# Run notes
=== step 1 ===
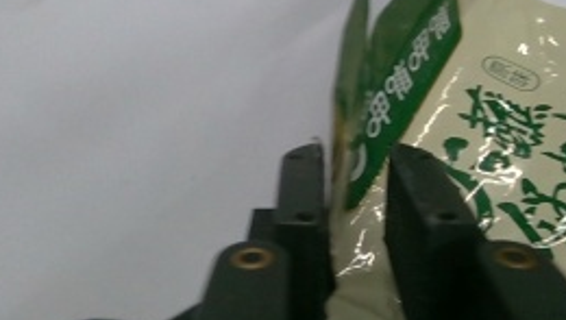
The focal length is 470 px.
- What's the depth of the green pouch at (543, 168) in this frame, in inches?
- 5.0 in
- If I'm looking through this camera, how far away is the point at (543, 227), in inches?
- 4.7 in
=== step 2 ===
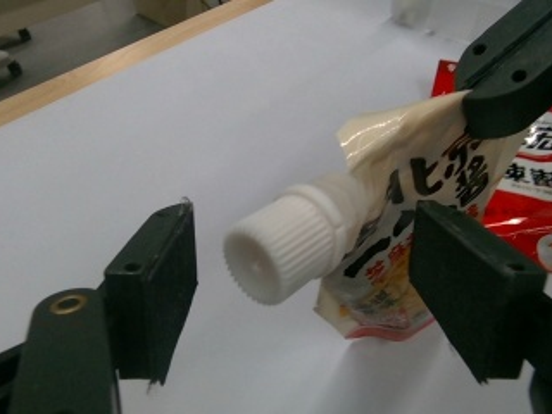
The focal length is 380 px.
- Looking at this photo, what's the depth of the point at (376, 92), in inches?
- 14.5 in
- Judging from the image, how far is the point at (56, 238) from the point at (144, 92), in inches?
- 7.3 in
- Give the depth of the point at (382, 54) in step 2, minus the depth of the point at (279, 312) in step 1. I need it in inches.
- 14.0 in
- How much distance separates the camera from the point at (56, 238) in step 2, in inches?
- 10.3 in
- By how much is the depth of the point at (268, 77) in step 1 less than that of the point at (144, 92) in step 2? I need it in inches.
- 9.2 in
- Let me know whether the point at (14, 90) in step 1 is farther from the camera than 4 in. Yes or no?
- Yes
